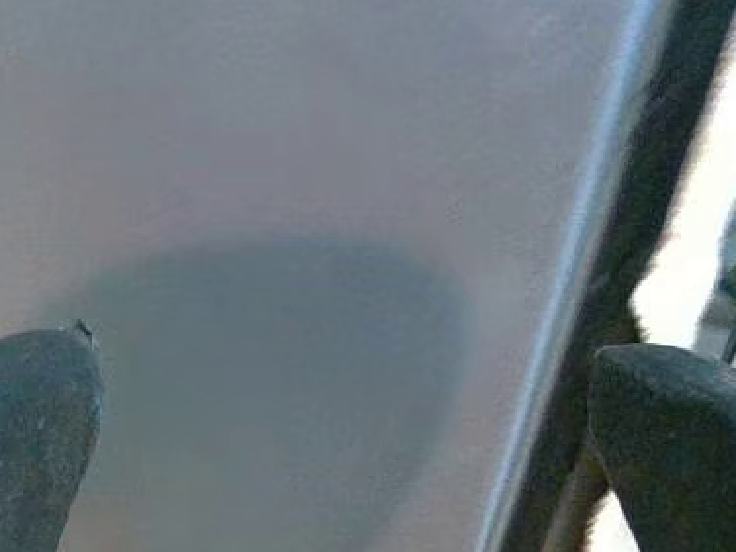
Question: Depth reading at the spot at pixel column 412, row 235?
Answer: roughly 219 mm

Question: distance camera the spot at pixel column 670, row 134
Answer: roughly 208 mm

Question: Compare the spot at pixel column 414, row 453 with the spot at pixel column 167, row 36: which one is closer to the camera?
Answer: the spot at pixel column 167, row 36

